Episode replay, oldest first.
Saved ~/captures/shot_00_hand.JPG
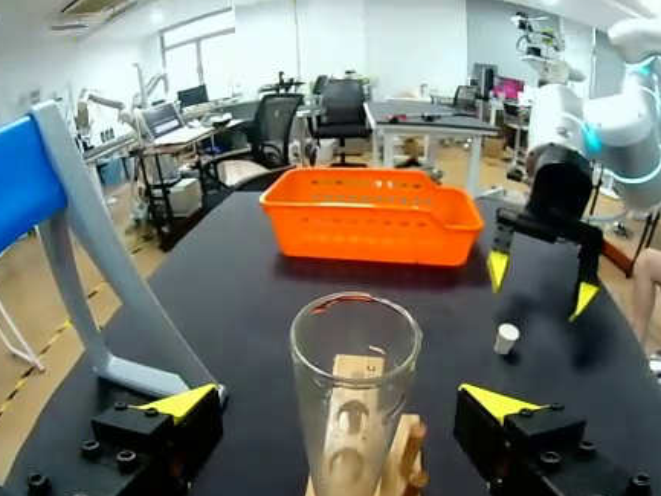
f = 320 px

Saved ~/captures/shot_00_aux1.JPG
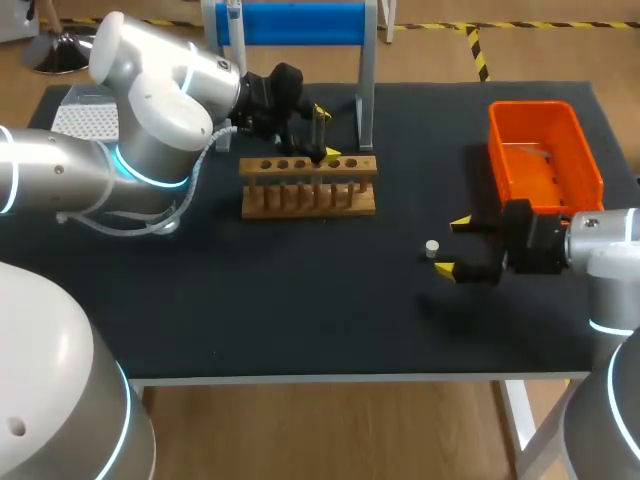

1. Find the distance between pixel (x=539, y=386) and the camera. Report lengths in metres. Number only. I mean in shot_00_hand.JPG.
0.241
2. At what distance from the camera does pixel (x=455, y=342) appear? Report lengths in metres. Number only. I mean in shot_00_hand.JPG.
0.305
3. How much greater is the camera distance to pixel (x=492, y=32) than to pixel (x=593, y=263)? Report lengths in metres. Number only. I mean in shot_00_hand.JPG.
3.568
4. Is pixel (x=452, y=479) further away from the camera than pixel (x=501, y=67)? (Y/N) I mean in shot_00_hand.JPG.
N
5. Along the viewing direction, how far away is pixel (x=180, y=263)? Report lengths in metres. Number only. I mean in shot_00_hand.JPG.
0.466
